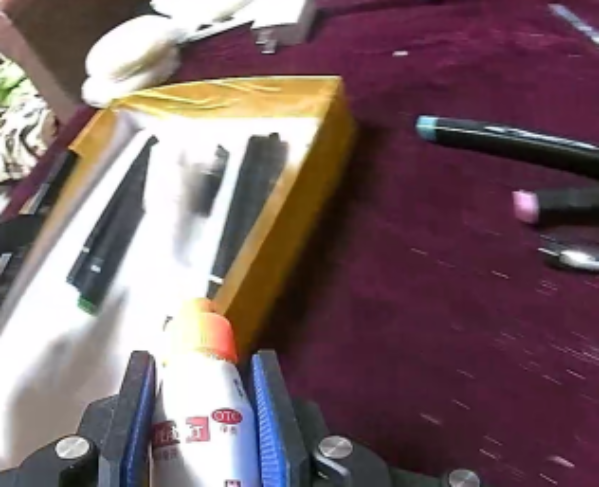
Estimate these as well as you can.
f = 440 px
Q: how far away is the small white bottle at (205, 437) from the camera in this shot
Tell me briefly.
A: Somewhere near 8.7cm.
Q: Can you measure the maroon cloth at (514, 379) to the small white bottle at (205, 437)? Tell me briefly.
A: About 13.5cm, straight-line.
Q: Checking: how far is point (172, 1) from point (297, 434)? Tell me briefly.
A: About 59.5cm apart.
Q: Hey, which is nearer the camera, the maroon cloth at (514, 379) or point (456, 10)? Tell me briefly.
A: The maroon cloth at (514, 379) is closest.
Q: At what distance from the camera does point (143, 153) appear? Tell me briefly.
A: About 32.4cm from the camera.
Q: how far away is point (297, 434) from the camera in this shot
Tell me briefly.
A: That's 8.3cm.
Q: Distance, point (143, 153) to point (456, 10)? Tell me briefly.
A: approx 29.1cm
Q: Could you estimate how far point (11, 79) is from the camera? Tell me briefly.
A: Looks like 175.8cm.
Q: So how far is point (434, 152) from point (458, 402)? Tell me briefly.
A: roughly 14.0cm
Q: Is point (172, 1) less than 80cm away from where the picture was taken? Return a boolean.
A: true
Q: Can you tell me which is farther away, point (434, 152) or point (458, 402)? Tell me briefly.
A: point (434, 152)
